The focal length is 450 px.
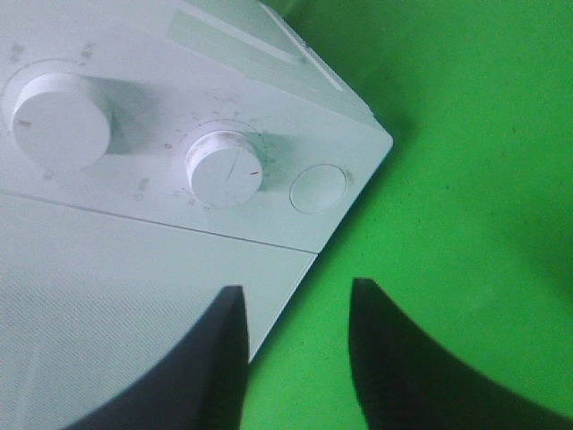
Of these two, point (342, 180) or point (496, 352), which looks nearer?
point (496, 352)

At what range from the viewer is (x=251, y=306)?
303mm

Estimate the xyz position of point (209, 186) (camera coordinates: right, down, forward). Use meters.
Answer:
(-0.038, -0.006, 0.219)

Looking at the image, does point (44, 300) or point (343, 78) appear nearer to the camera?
point (44, 300)

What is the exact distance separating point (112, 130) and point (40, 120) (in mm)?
32

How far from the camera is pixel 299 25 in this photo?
1.407ft

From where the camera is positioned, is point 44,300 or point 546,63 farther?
point 44,300

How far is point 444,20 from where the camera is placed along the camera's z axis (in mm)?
269

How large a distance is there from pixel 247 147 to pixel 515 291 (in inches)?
5.31

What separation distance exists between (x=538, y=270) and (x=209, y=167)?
149 millimetres

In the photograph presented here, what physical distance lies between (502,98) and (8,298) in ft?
0.899

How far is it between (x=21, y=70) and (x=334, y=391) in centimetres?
23.3

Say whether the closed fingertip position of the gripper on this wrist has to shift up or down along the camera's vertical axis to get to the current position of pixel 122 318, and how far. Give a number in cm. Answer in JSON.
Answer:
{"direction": "down", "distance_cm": 3.4}

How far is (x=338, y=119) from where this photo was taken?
0.239 metres

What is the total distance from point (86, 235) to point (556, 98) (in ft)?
0.764

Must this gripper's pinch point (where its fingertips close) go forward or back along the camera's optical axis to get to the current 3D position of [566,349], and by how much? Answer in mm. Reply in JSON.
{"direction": "forward", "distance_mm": 52}

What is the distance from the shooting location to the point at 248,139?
0.746 feet

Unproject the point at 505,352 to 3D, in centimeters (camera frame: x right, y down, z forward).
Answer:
(9.1, 6.4, 18.7)

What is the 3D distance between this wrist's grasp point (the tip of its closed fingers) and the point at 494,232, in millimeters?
129

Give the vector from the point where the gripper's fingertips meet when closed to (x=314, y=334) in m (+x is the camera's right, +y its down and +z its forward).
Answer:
(0.014, 0.051, 0.183)

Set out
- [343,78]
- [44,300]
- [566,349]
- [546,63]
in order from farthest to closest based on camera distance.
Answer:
1. [343,78]
2. [44,300]
3. [546,63]
4. [566,349]

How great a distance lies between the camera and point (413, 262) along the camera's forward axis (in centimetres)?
24.2

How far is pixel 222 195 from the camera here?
224mm

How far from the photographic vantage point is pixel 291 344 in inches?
12.50

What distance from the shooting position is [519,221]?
19.6cm

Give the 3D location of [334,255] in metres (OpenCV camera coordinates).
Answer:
(0.032, 0.039, 0.303)

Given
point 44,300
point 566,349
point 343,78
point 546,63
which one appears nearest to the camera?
point 566,349
